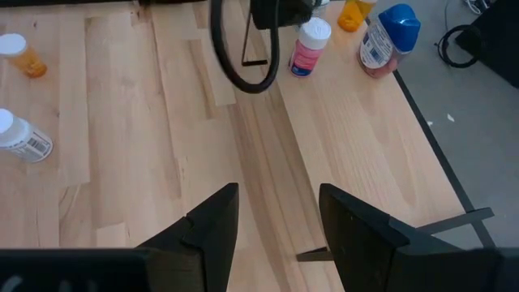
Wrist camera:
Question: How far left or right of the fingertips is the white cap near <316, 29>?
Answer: Right: 6.2 centimetres

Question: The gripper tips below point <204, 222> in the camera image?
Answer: No

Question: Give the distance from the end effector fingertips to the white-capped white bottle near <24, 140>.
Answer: About 44.3 centimetres

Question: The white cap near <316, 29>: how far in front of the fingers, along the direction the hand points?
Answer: About 26.4 centimetres

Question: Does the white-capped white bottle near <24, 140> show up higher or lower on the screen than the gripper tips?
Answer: Higher

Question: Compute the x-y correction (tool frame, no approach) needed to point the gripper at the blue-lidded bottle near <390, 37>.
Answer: Right: 16.7 centimetres and up: 7.2 centimetres

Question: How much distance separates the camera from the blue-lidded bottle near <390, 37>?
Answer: About 35.2 centimetres

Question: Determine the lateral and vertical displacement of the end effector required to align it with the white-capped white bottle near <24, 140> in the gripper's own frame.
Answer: Left: 35.1 centimetres and down: 6.7 centimetres

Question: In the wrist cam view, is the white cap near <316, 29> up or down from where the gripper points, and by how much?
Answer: Up: 8.0 centimetres

